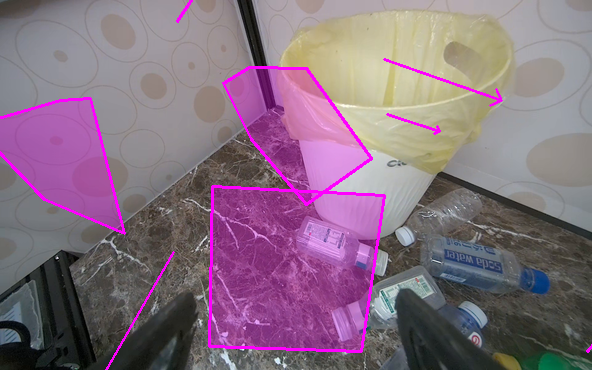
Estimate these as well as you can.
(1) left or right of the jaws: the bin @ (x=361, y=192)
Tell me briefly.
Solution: Right, I think.
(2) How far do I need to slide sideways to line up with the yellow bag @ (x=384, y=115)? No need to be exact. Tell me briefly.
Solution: Around 84 millimetres right.
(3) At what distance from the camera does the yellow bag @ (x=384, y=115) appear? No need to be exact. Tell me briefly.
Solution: It's roughly 190 millimetres from the lens.
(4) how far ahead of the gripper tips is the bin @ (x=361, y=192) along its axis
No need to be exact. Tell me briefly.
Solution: 195 millimetres more.
